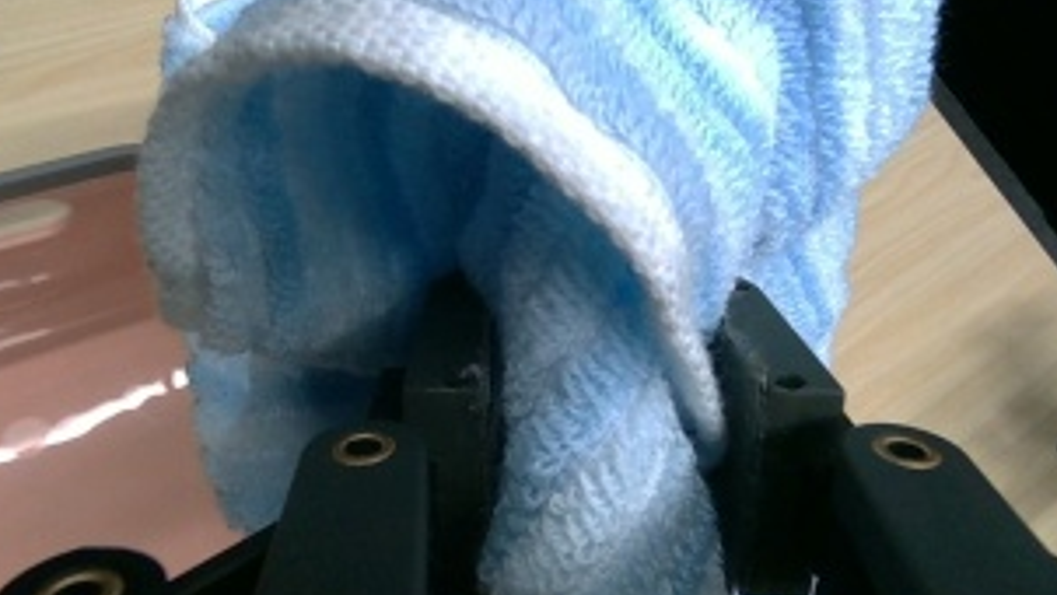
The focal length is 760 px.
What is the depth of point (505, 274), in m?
0.088
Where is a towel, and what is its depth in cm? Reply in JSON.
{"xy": [568, 96], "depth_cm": 7.4}
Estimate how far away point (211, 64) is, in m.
0.078
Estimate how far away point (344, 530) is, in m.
0.061
